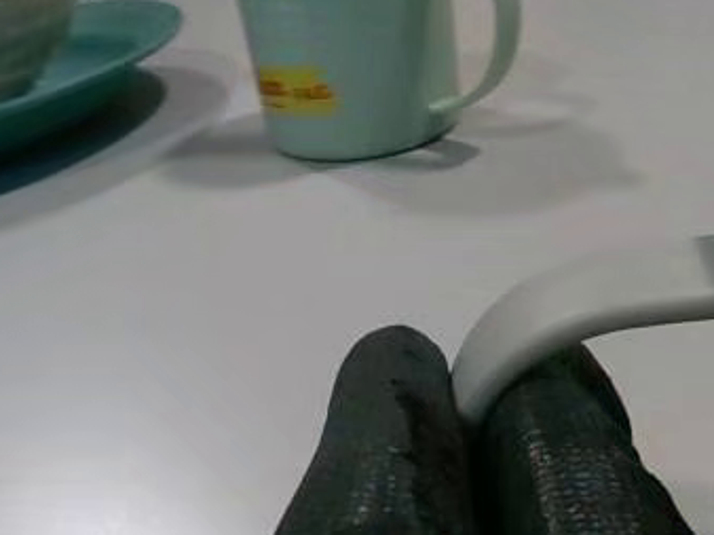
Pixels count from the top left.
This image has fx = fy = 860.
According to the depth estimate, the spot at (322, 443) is seventy-three millimetres from the camera.
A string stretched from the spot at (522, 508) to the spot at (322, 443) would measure eighteen millimetres.
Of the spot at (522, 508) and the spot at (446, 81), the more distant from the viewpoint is the spot at (446, 81).
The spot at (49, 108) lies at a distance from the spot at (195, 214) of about one hundred six millimetres.
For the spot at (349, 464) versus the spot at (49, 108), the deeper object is the spot at (49, 108).
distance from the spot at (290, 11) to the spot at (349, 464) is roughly two hundred twenty-seven millimetres
